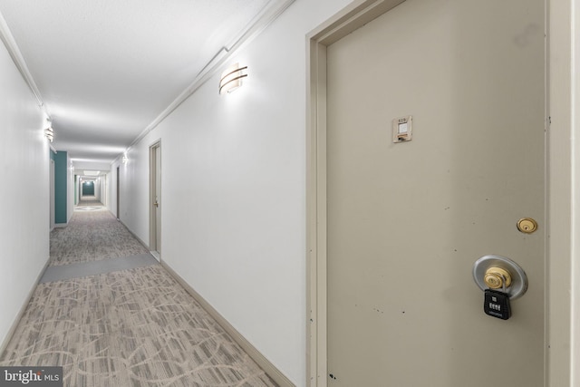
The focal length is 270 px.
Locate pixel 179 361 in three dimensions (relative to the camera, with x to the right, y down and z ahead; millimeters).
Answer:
(-862, 1312, 2098)

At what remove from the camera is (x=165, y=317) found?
280cm

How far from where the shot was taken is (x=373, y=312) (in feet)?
4.35

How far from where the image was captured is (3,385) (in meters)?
1.78

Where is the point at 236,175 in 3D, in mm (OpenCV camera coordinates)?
(-479, -161, 2381)

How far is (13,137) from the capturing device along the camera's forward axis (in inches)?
99.1

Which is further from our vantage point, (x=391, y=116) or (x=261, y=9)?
(x=261, y=9)

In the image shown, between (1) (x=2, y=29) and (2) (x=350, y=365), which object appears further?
(1) (x=2, y=29)

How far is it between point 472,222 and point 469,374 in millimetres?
565

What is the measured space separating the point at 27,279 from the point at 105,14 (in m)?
3.09

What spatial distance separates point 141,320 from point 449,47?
329 centimetres

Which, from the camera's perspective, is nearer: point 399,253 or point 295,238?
point 399,253

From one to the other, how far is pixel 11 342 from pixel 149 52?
2.85 metres

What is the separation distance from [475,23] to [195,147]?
9.79ft

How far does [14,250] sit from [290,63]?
3125mm

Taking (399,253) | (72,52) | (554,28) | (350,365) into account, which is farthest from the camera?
(72,52)

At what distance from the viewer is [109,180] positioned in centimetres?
1505

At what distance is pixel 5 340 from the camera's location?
7.27 ft

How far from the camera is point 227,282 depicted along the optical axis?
2.57 meters

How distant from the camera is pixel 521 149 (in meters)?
0.88

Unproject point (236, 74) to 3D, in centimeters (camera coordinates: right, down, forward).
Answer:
(-45, -101, 228)

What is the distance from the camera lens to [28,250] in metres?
3.20

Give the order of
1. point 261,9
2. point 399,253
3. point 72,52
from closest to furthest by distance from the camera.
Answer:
point 399,253 → point 261,9 → point 72,52
